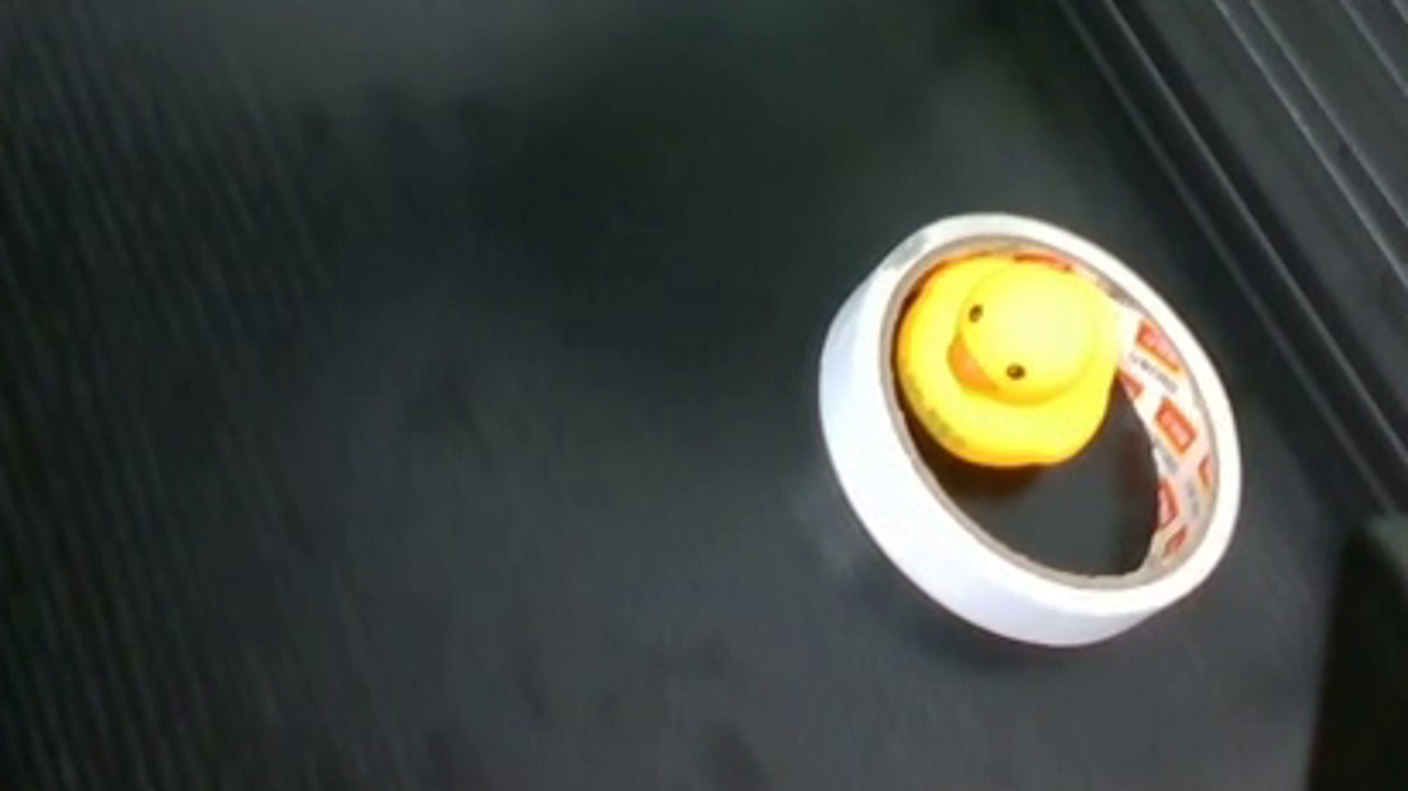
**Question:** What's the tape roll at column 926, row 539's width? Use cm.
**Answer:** 9.2 centimetres

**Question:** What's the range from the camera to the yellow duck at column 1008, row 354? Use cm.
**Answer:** 43.4 centimetres

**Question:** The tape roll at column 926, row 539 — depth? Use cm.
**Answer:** 42.9 centimetres

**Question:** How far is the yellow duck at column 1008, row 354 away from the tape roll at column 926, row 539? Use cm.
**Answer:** 4.2 centimetres

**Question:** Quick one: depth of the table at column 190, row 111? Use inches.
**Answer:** 16.6 inches

